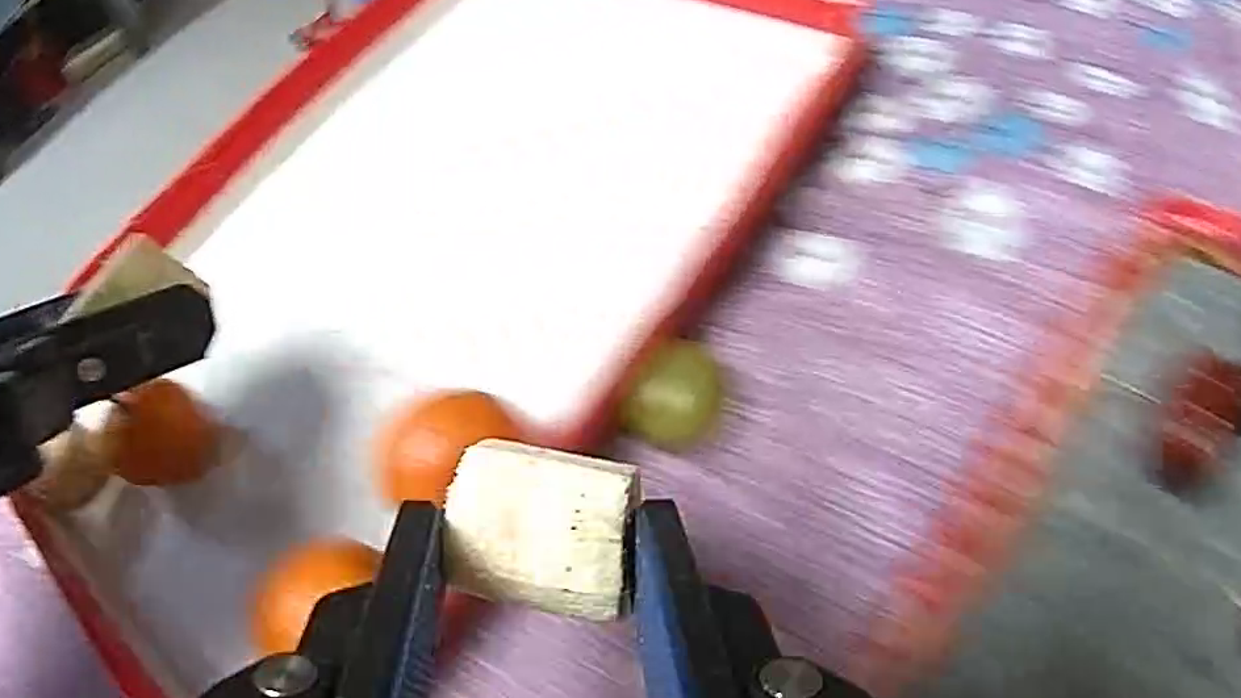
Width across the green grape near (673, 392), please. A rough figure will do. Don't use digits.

one inch

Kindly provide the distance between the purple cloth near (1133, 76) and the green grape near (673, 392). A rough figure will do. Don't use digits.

eight inches

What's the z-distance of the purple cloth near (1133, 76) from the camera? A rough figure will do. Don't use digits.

eight inches

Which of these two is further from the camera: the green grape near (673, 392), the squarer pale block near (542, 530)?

the green grape

